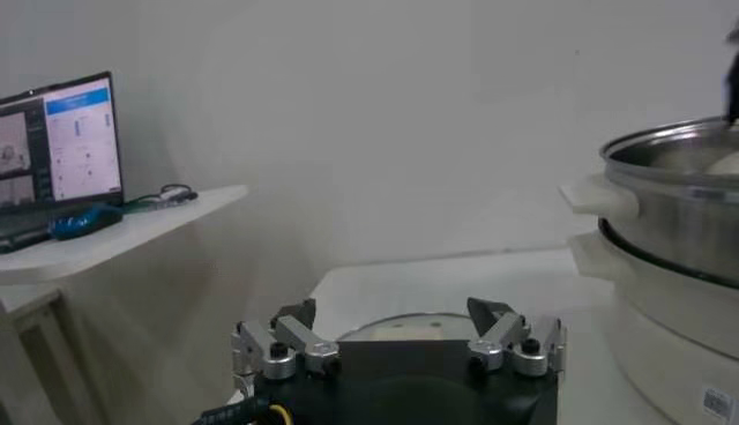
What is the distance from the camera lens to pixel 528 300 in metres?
0.53

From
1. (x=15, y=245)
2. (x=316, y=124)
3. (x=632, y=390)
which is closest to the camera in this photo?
(x=632, y=390)

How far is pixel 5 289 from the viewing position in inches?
40.09

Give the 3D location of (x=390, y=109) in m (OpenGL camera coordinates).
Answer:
(0.032, 0.191, -0.679)

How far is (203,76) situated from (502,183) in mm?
609

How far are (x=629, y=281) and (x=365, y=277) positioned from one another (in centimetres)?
46.0

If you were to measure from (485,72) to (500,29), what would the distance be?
67mm

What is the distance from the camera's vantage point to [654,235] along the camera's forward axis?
0.28m

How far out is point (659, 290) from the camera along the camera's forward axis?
285mm

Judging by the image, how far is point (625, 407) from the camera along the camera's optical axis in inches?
13.43

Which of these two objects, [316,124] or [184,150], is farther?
[184,150]

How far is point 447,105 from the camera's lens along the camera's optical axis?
65.5 centimetres

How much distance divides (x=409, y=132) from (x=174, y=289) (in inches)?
26.76

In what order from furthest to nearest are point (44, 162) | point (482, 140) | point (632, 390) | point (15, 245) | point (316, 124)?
1. point (44, 162)
2. point (316, 124)
3. point (482, 140)
4. point (15, 245)
5. point (632, 390)

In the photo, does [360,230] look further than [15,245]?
Yes

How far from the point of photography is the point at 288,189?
0.77 meters

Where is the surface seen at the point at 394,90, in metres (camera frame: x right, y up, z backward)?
(0.037, 0.221, -0.668)

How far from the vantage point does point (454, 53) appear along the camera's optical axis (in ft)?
2.06

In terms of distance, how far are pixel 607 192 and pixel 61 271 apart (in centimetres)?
51.5

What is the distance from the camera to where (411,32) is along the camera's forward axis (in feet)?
2.08

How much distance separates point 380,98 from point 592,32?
34.7 cm

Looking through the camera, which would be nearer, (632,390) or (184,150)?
(632,390)

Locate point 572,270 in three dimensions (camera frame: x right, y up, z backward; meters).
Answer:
(0.313, -0.086, -0.592)
